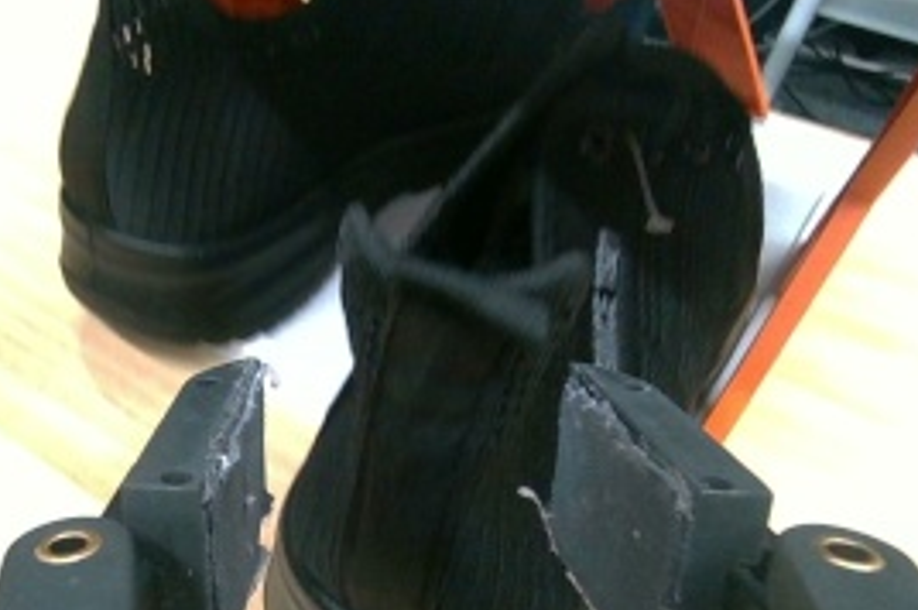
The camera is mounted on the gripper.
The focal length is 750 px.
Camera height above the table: 20.0 centimeters.
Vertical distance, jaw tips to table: 10.8 centimeters.
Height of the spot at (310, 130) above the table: 6.8 centimeters.
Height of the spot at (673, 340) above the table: 6.1 centimeters.
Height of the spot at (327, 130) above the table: 6.5 centimeters.
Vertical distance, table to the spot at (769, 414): 0.0 centimeters.
